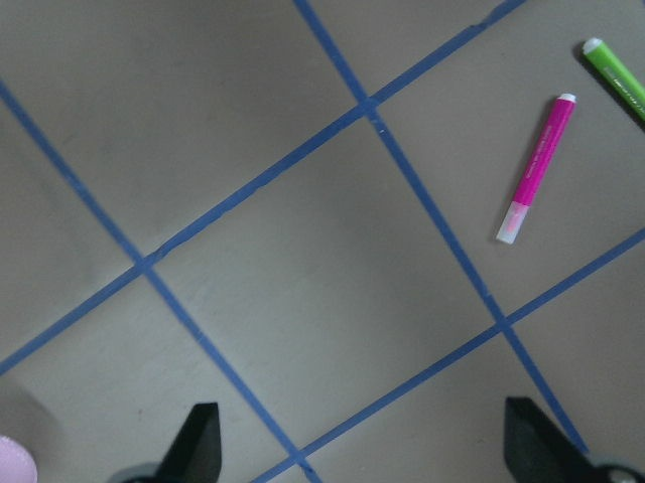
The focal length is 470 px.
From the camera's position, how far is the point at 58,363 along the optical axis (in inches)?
17.01

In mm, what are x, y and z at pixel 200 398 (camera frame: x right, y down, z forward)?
(-118, 148, 446)

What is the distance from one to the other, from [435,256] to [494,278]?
0.059m

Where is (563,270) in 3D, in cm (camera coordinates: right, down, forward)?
(22.1, 2.4, 43.2)

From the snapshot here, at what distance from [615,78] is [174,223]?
15.32 inches

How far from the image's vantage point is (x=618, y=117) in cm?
40.2

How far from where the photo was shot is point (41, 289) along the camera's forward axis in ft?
1.365

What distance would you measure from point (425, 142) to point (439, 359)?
0.672ft

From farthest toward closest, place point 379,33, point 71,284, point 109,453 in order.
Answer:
point 109,453 > point 71,284 > point 379,33

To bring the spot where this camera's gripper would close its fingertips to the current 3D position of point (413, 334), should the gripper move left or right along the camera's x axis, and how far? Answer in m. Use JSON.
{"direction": "right", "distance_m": 0.072}

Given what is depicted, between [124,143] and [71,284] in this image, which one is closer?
[124,143]

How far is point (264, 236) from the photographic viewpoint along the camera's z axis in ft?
1.356

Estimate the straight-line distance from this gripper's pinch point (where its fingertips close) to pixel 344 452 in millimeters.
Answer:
341

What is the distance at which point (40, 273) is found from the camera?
413 millimetres

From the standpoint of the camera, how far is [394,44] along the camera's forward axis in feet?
1.251

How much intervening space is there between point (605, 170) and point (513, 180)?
0.269 feet

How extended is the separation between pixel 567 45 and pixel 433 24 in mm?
115

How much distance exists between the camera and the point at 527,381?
0.456 metres

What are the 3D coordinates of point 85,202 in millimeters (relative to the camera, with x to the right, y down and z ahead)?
(-204, -35, 400)

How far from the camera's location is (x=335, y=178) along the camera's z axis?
15.91 inches

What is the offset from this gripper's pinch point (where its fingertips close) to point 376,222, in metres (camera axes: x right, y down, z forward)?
(0.034, -0.076, 0.254)

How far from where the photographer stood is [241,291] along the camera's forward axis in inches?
16.68

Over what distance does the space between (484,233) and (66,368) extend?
0.403 m

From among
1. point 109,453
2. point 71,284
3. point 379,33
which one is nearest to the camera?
point 379,33

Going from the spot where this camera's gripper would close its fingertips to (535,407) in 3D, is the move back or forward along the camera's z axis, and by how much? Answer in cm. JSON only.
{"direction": "back", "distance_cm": 2.5}
